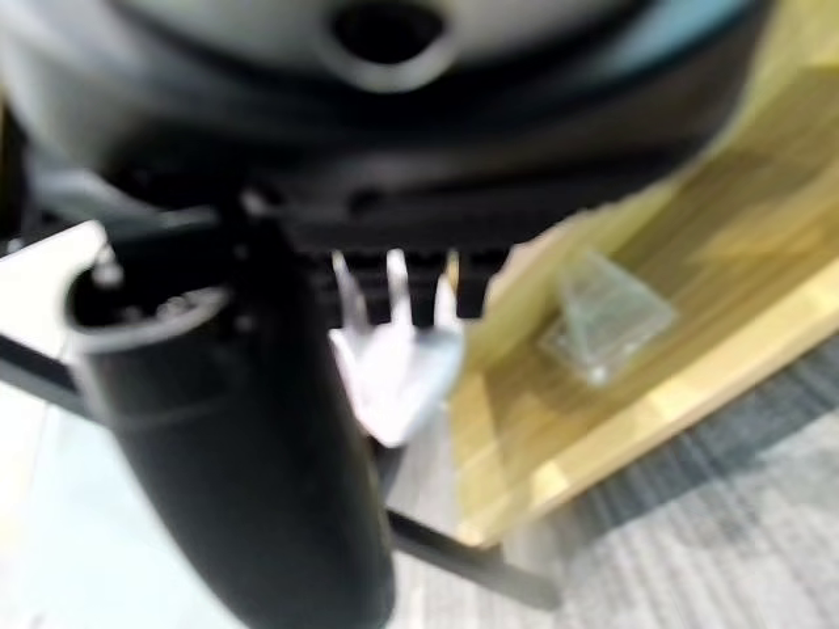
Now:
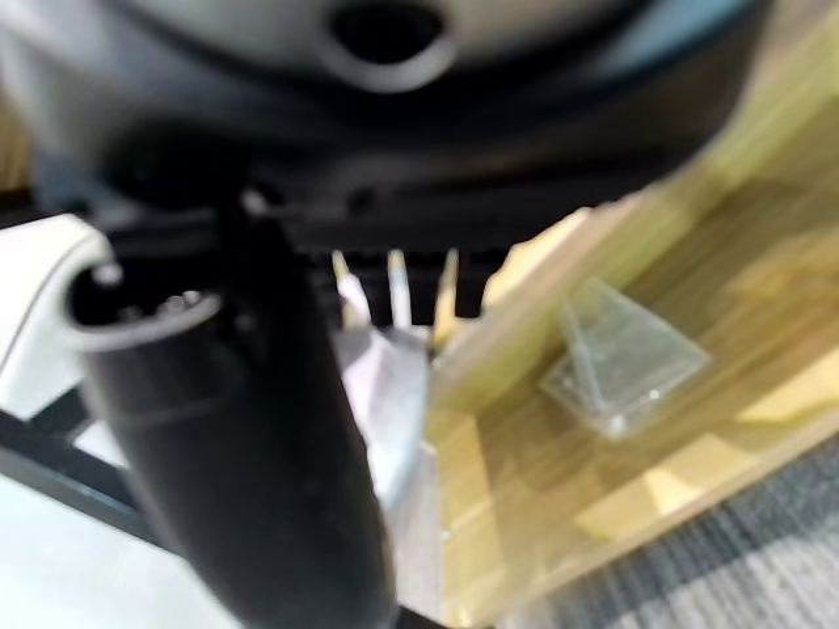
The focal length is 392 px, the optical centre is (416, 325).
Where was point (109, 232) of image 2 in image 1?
on the gripper
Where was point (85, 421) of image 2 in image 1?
hidden
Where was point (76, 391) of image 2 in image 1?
hidden
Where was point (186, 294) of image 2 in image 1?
on the gripper
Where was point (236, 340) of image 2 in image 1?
on the gripper
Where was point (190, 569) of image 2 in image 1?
on the gripper
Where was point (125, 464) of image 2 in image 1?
on the gripper
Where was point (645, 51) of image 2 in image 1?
on the gripper
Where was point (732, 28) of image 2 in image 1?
on the gripper
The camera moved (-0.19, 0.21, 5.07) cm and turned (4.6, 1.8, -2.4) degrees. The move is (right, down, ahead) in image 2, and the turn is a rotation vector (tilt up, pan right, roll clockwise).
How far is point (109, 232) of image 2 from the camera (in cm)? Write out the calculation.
Same point in image 1: it moves with the camera, so can't triangulate
Depth ≈ 5.2 cm
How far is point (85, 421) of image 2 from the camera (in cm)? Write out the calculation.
Same point in image 1: hidden, so can't triangulate
Depth ≈ 24.2 cm
